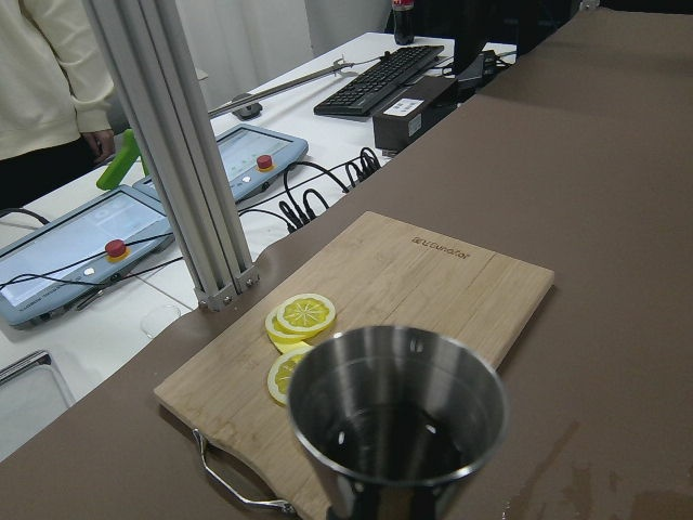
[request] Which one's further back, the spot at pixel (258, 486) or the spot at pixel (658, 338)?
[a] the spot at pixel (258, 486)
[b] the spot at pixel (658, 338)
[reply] [b] the spot at pixel (658, 338)
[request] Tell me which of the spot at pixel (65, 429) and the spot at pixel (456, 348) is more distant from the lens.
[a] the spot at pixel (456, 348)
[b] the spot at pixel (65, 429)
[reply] [b] the spot at pixel (65, 429)
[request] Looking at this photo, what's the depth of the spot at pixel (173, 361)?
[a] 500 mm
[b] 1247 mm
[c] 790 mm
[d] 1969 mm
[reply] [a] 500 mm
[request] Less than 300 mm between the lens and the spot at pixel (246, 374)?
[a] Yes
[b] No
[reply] [b] No
